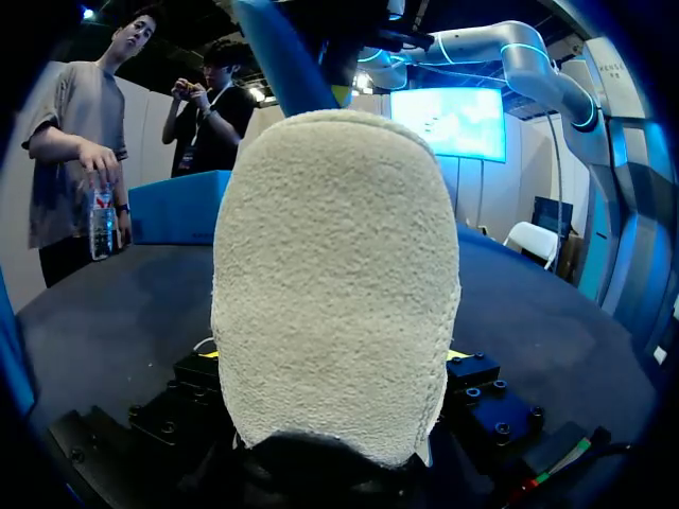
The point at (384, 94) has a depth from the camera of 187.2 centimetres.
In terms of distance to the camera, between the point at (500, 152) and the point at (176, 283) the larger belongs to the point at (500, 152).
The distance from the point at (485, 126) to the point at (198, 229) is 196.7 centimetres.
